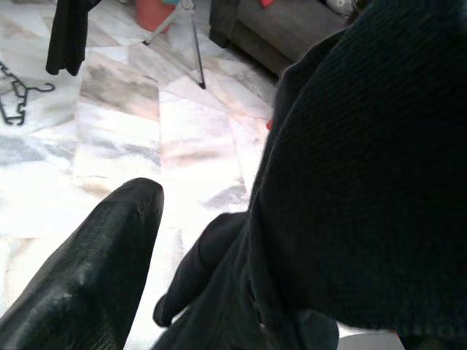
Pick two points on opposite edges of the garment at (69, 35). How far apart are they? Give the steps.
True size ~ 10.0 cm
Edge pixels: (52, 32), (85, 39)
Size in the image = sqrt((85 - 52)**2 + (39 - 32)**2) = 34 px
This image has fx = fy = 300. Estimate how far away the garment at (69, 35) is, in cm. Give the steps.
Distance from the camera = focal length * true size / size in the image = 300 * 10.0 / 34 = 88.2 cm
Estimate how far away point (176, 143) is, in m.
1.124
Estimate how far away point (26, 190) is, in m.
0.809
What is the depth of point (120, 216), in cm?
6.7
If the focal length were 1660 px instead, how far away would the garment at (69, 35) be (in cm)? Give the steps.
Distance from the camera = focal length * true size / size in the image = 1660 * 10.0 / 34 = 488.2 cm
